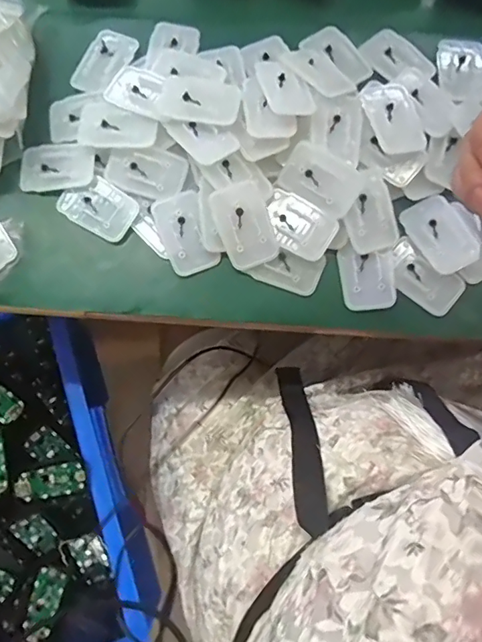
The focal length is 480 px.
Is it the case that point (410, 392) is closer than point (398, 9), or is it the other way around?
point (410, 392)

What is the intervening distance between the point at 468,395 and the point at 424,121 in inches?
11.16

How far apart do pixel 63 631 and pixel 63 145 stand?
466 millimetres

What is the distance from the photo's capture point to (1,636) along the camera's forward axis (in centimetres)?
48.3

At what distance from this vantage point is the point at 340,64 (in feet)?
1.456

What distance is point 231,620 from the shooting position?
359 mm

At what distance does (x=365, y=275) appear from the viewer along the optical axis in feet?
1.340

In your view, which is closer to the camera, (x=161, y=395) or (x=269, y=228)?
(x=269, y=228)

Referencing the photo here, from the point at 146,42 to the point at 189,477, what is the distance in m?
0.426

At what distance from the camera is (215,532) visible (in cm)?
42.5

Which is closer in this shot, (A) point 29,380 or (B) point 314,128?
(B) point 314,128

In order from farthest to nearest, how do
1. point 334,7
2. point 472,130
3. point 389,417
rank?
point 334,7 → point 389,417 → point 472,130

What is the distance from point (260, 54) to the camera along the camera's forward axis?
0.443m

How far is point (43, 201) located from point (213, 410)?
265 mm

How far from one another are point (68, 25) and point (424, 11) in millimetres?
353

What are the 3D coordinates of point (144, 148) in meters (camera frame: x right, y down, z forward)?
(-0.084, -0.150, 0.416)

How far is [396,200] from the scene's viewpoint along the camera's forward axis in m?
0.421

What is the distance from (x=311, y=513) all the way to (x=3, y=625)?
0.367 meters

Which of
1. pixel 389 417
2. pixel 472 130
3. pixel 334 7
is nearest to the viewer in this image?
pixel 472 130

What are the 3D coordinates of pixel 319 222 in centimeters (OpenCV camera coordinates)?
(6.7, -8.4, 40.4)

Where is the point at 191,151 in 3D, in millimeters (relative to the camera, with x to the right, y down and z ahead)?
(-43, -146, 411)

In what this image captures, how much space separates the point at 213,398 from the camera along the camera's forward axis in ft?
1.699

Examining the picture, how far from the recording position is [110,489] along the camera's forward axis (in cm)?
49.7
